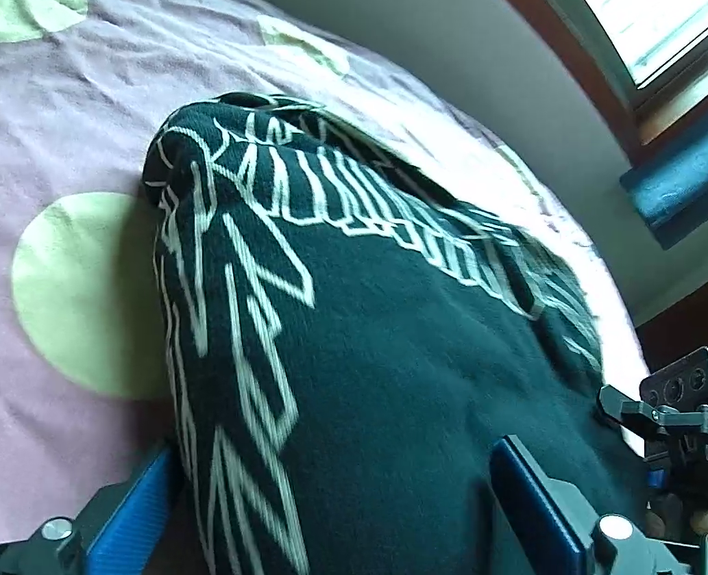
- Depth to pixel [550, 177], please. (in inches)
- Somewhere near 36.4 in.
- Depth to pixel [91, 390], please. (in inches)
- Somewhere near 4.4 in.
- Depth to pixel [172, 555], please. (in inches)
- Somewhere near 3.9 in.
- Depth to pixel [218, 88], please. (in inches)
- Somewhere near 9.7 in.
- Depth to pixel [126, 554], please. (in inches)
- Somewhere near 2.7 in.
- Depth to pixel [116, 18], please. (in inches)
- Somewhere near 8.5 in.
